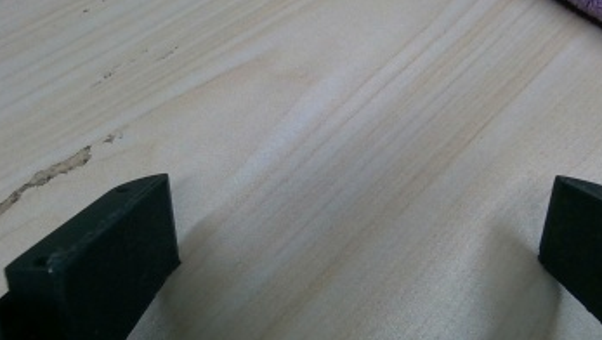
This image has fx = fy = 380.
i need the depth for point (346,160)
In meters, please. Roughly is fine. 0.11 meters from the camera.
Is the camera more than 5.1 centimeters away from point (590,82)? yes
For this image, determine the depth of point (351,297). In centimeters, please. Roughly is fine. Depth: 9 centimeters.
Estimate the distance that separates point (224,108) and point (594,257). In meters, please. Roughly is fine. My estimate is 0.10 meters.
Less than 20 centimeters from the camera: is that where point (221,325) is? yes
